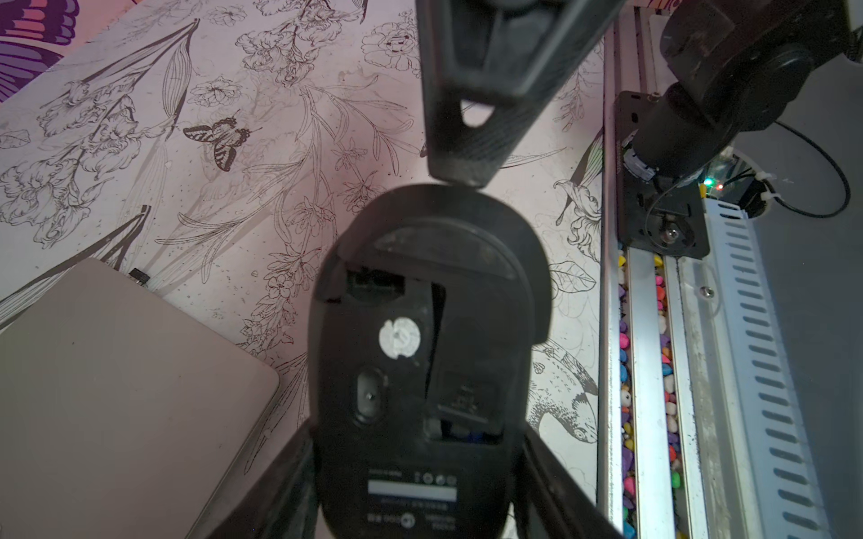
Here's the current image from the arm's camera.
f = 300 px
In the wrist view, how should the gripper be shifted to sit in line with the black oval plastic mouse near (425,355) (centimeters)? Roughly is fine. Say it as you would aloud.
Zero centimetres to the right; four centimetres up
